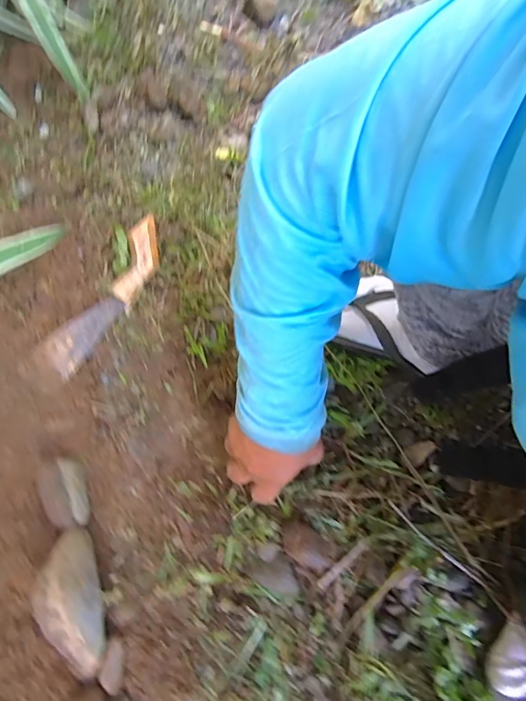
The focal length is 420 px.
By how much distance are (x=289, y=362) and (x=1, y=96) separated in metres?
0.642

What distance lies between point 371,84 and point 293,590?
0.474m

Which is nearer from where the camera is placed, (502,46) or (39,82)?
(502,46)

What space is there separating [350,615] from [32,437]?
1.408 feet

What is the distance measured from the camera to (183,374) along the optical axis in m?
0.549

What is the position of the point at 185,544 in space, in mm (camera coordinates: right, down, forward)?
(-90, 219, 471)

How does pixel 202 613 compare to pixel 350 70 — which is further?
pixel 202 613

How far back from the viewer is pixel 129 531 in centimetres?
47.2

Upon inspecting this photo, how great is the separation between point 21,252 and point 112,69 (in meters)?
0.394

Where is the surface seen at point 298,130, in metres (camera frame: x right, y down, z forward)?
(0.017, -0.114, 0.220)

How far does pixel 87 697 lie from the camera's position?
1.393ft

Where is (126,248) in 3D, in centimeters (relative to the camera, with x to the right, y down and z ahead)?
(-18.5, -13.6, 54.8)

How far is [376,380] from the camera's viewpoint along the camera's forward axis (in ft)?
1.793

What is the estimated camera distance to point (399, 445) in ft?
1.744

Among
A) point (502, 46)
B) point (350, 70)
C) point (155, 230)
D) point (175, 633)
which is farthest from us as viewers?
point (155, 230)

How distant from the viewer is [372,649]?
451 mm

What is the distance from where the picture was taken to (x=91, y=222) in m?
0.599

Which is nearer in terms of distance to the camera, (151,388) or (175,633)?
(175,633)

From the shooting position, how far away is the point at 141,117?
0.670 meters

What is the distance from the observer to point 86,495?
48.8cm

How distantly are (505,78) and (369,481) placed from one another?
455 millimetres

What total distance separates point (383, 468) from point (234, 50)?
0.706m

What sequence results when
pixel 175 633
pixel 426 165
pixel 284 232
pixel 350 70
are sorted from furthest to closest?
1. pixel 175 633
2. pixel 284 232
3. pixel 350 70
4. pixel 426 165
